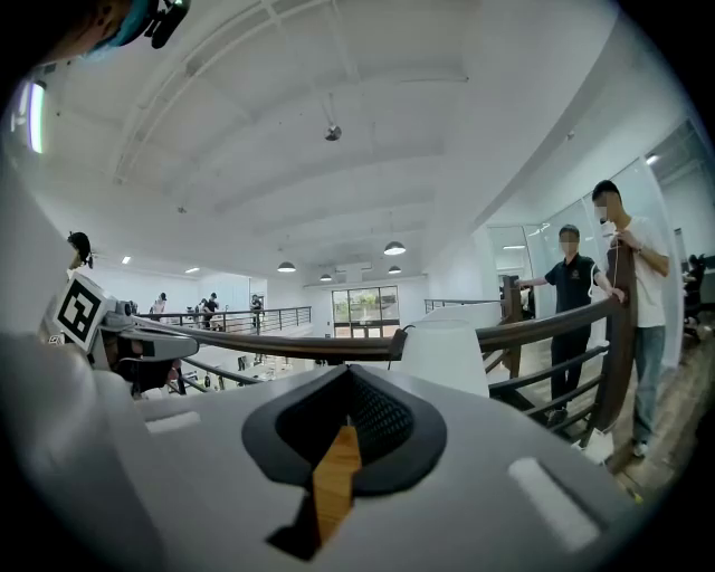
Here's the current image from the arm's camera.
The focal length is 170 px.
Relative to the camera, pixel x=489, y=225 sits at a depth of two hundred eighty-five centimetres.
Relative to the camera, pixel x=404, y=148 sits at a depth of two hundred fifty-five centimetres.
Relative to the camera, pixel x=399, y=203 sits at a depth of four hundred twenty-three centimetres.
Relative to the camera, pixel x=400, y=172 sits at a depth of three hundred eighteen centimetres.
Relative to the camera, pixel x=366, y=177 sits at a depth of three hundred thirty-three centimetres.
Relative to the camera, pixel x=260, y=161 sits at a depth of two hundred sixty centimetres.
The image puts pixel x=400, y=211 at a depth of four hundred forty-seven centimetres.
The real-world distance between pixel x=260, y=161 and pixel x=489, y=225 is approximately four hundred seventy-five centimetres.
